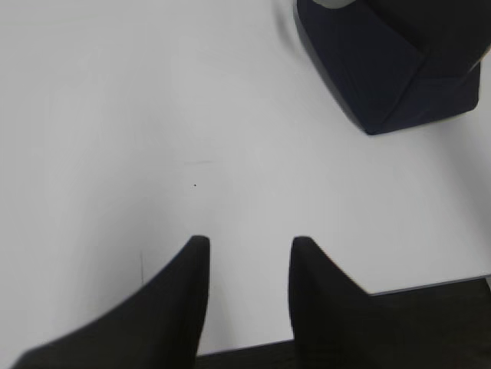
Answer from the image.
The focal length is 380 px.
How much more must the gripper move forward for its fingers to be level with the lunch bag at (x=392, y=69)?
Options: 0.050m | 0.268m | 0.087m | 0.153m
0.268m
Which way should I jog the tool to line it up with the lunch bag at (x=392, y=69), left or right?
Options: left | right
right
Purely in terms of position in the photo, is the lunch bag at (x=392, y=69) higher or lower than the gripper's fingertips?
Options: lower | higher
higher
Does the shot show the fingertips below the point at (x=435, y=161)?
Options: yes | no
yes
